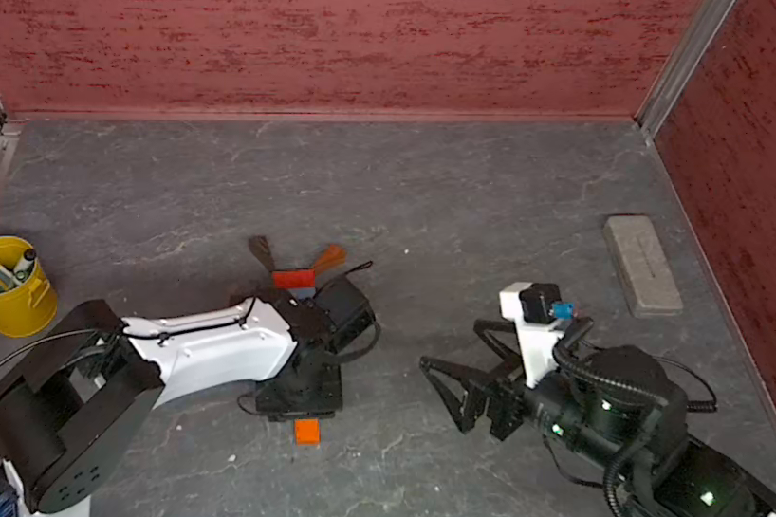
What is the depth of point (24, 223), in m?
1.09
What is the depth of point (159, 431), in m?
0.88
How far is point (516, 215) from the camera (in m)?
1.11
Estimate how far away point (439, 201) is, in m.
1.13
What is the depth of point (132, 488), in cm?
83.6
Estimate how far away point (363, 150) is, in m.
1.20
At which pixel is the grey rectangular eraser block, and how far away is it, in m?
(633, 238), 1.037 m
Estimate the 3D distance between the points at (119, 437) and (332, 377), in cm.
37.7
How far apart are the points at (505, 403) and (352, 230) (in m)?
0.48
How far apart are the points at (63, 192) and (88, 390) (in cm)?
35.6
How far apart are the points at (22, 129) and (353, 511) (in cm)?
84.9
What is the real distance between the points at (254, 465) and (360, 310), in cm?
26.6
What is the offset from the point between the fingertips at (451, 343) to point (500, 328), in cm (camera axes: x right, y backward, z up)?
5.4, -0.4, 1.5
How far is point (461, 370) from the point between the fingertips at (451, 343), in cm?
7.8
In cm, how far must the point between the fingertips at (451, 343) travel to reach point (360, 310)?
10.3
